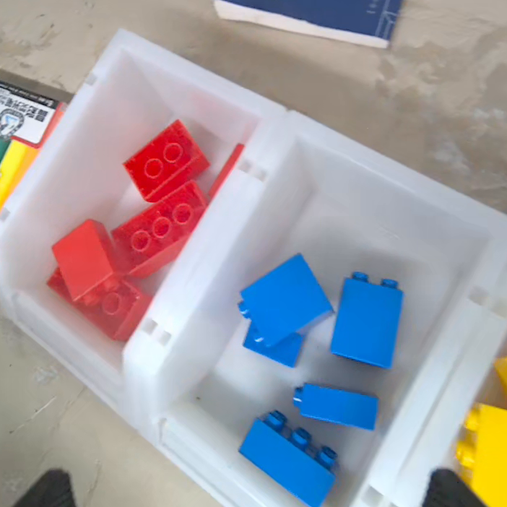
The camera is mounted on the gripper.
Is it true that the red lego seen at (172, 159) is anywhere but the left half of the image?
no
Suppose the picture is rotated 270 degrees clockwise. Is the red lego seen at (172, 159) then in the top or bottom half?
bottom
